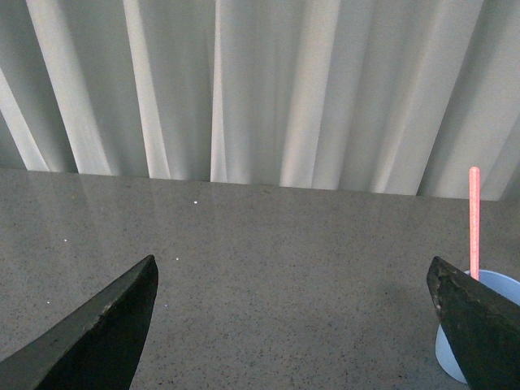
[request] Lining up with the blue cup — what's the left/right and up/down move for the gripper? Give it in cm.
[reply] 24.6 centimetres right; 17.4 centimetres down.
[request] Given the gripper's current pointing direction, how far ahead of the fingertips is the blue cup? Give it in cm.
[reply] 16.7 centimetres.
